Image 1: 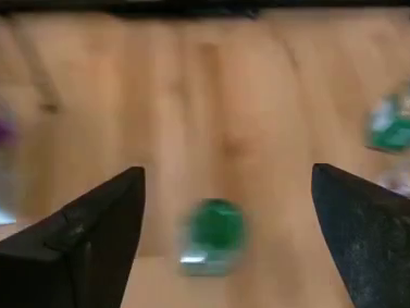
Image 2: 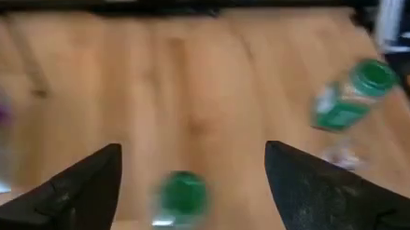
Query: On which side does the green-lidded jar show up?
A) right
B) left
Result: A
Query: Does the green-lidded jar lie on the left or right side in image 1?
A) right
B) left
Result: A
